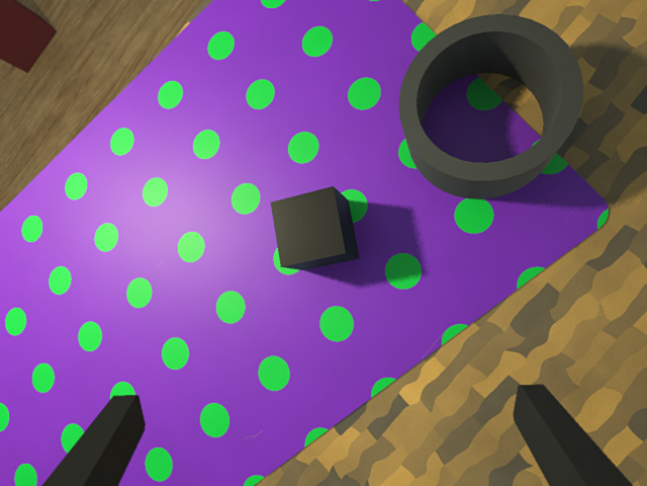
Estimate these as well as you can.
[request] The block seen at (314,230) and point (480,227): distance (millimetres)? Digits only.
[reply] 108
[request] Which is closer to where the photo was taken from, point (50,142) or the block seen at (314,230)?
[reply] block seen at (314,230)
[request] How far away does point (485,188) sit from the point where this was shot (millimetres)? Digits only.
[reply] 251
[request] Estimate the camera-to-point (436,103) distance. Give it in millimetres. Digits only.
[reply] 295
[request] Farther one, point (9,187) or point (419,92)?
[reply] point (9,187)
